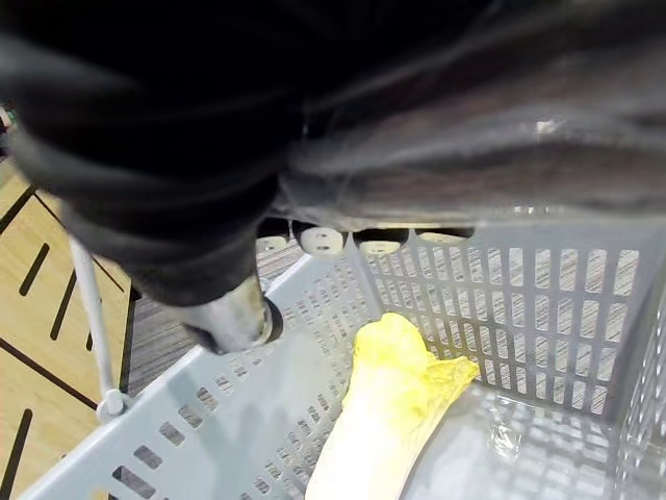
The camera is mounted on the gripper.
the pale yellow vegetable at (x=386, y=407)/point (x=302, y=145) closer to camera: Point (x=302, y=145)
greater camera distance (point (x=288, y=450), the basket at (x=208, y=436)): Point (x=288, y=450)
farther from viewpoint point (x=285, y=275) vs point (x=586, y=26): Point (x=285, y=275)
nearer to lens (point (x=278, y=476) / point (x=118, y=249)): Point (x=118, y=249)
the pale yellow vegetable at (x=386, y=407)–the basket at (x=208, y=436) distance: 14 cm
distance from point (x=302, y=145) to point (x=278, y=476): 27 cm
